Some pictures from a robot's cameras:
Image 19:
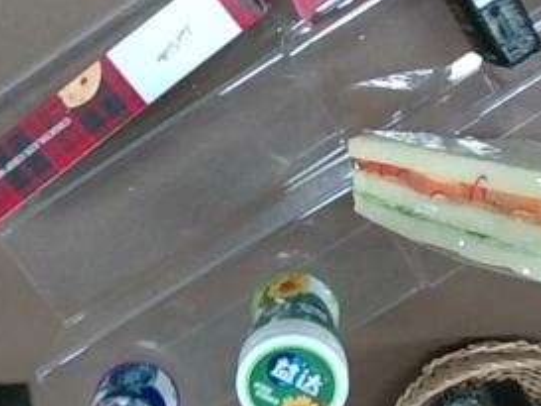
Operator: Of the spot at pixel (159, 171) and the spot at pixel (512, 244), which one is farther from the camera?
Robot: the spot at pixel (159, 171)
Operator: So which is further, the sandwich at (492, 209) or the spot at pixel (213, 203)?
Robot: the spot at pixel (213, 203)
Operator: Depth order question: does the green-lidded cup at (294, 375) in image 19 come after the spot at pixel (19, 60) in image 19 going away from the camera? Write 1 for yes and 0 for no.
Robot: 0
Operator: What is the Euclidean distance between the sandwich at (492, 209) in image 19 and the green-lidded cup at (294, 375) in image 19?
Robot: around 124 mm
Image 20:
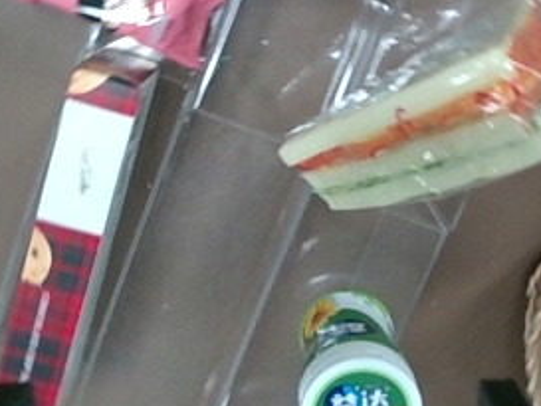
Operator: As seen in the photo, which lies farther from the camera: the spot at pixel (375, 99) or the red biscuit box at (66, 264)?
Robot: the red biscuit box at (66, 264)
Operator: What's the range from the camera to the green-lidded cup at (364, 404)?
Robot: around 346 mm
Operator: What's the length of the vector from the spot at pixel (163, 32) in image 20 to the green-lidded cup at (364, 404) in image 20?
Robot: around 249 mm
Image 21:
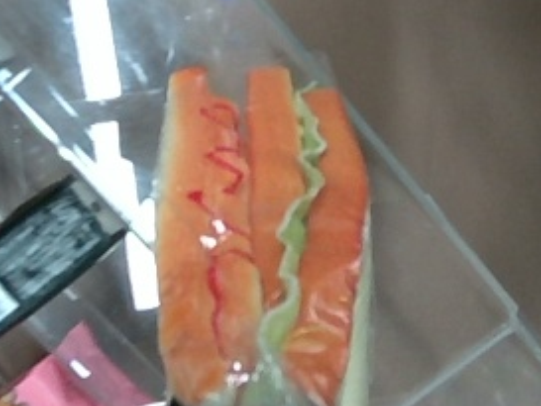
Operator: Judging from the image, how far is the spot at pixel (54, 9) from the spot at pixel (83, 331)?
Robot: around 184 mm
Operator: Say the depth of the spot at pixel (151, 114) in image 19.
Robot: around 568 mm
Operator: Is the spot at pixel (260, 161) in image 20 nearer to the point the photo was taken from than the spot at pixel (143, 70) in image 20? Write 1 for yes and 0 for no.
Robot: 0
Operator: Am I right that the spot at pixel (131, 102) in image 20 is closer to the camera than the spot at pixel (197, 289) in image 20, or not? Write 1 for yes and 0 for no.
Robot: 1
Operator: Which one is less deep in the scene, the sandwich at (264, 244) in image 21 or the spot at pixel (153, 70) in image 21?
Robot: the sandwich at (264, 244) in image 21
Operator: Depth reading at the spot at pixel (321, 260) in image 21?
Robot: around 144 mm
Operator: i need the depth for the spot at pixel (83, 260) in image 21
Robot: around 252 mm
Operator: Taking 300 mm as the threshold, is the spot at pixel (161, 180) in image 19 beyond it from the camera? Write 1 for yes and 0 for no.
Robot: 1
